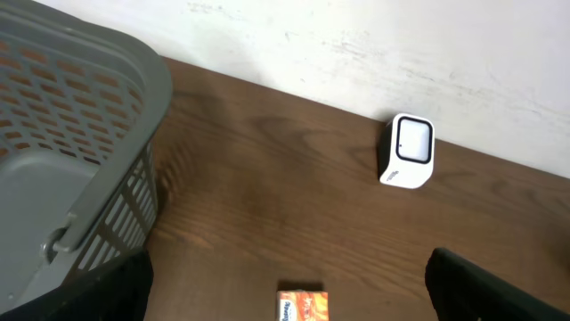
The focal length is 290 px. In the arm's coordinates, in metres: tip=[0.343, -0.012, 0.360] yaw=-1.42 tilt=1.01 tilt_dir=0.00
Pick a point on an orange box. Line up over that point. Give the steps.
Orange box: at (304, 306)
Spot straight below the gripper: (224, 315)
Error right in the picture: about 0.108 m
Error up in the picture: about 0.012 m
Picture right, in the arm's axes = (cos(yaw), sin(yaw)) = (cos(-1.42), sin(-1.42)) = (0.150, -0.989)
Picture up, in the arm's axes = (-sin(yaw), cos(yaw)) = (0.989, 0.150)
Move = error right * picture right + error up * picture up = 0.108 * (0.150, -0.989) + 0.012 * (0.989, 0.150) = (0.028, -0.105) m
Goal = tip + move = (0.343, -0.012) + (0.028, -0.105) = (0.371, -0.117) m
Length of the move = sqrt(0.028^2 + (-0.105)^2) = 0.109 m
Lined up to begin with (within 0.02 m)? 0.109 >= 0.02, so no
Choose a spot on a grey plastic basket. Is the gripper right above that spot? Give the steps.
Grey plastic basket: at (85, 86)
Spot straight below the gripper: (224, 315)
Error right in the picture: about -0.195 m
Error up in the picture: about 0.224 m
Picture right, in the arm's axes = (cos(yaw), sin(yaw)) = (cos(-1.42), sin(-1.42)) = (0.150, -0.989)
Picture up, in the arm's axes = (-sin(yaw), cos(yaw)) = (0.989, 0.150)
Move = error right * picture right + error up * picture up = -0.195 * (0.150, -0.989) + 0.224 * (0.989, 0.150) = (0.192, 0.226) m
Goal = tip + move = (0.343, -0.012) + (0.192, 0.226) = (0.535, 0.214) m
Length of the move = sqrt(0.192^2 + 0.226^2) = 0.297 m
Lined up (within 0.02 m)? 0.297 >= 0.02, so no
